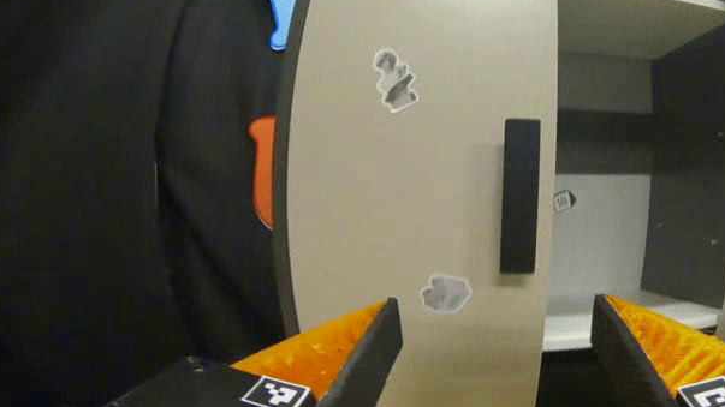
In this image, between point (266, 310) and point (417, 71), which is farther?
point (266, 310)

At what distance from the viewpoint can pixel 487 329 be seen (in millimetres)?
334

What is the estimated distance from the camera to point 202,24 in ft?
2.60

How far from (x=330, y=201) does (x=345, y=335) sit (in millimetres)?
223

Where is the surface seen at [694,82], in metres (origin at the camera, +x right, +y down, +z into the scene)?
(0.429, -0.174, 0.341)

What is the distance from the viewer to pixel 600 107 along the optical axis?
1.660 feet

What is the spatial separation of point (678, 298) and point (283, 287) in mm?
534

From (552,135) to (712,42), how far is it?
0.30 m

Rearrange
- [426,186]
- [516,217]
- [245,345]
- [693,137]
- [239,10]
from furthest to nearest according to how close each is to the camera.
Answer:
[245,345], [239,10], [693,137], [426,186], [516,217]

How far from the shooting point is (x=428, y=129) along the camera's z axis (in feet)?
1.03

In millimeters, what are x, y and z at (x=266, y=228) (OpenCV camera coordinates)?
(-212, 66, 822)

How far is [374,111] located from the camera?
1.068 feet

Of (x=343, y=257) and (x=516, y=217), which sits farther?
(x=343, y=257)

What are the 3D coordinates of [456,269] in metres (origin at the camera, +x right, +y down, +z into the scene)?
(0.079, 0.067, 0.330)

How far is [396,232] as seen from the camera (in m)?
0.34

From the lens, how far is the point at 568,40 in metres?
0.44

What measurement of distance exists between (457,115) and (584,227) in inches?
15.81

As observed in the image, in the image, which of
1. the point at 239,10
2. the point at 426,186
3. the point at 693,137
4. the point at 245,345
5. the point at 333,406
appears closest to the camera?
the point at 333,406

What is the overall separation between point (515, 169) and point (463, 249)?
0.10m

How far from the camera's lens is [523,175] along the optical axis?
27.3 centimetres

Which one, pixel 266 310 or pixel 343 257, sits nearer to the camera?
pixel 343 257

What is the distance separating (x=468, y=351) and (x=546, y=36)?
345 millimetres

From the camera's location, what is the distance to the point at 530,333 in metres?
0.32
